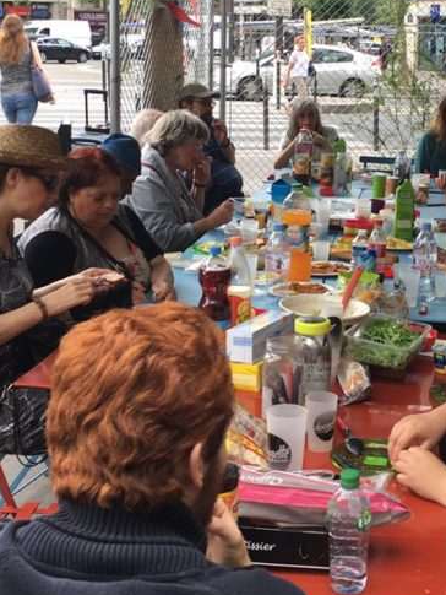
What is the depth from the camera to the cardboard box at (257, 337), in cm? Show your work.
Edges: (227, 352), (292, 322)
True size across the line of sight ≈ 22.1 cm
Apparent size = √((292 - 227)² + (352 - 322)²) = 72 px
Focal length ≈ 920 px
Depth = focal length · true size / apparent size = 920 · 22.1 / 72 = 282.4 cm
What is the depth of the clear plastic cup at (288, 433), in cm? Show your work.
Edges: (285, 403), (285, 470)
True size across the line of sight ≈ 16.6 cm
Apparent size = 470 - 403 = 67 px
Depth = focal length · true size / apparent size = 920 · 16.6 / 67 = 227.9 cm
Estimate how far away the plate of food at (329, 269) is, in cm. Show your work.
Edges: (311, 270), (352, 269)
True size across the line of sight ≈ 19.1 cm
Apparent size = √((352 - 311)² + (270 - 269)²) = 41 px
Depth = focal length · true size / apparent size = 920 · 19.1 / 41 = 428.6 cm
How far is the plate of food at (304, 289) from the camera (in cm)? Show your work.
Edges: (270, 290), (328, 287)
True size across the line of sight ≈ 24.8 cm
Apparent size = √((328 - 270)² + (290 - 287)²) = 58 px
Depth = focal length · true size / apparent size = 920 · 24.8 / 58 = 393.4 cm
